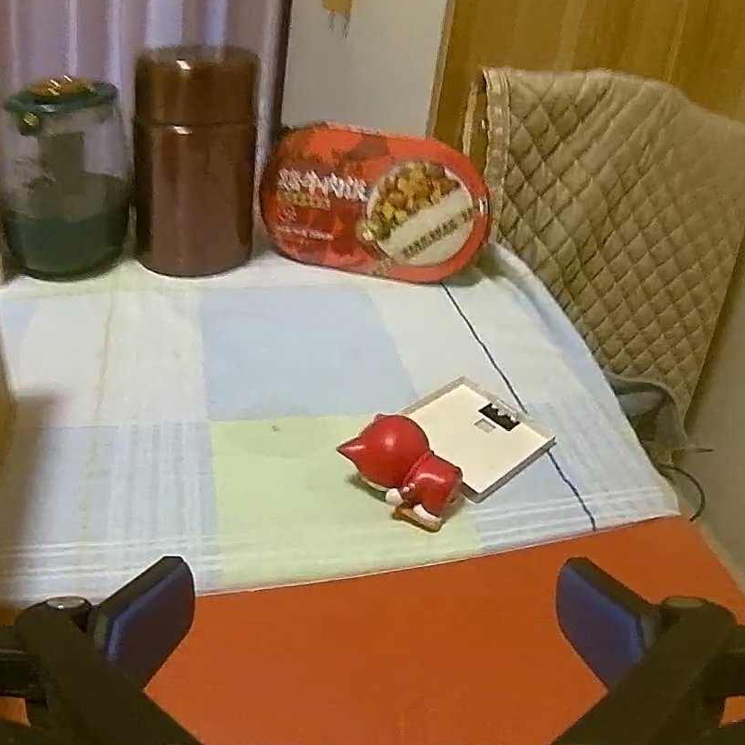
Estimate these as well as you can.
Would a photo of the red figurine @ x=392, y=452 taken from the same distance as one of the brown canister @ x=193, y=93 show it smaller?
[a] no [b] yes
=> b
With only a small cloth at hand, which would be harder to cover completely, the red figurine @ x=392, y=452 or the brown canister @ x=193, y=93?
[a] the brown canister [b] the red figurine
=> a
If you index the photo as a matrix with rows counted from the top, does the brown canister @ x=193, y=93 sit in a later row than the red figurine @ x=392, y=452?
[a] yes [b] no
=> b
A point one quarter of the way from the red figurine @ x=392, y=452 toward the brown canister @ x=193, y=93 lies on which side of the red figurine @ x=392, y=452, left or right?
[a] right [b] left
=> b
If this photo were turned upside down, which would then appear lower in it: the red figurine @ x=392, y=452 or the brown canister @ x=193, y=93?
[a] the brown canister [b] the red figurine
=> a
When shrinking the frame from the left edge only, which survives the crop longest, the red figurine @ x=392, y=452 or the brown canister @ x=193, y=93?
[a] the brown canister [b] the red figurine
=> b
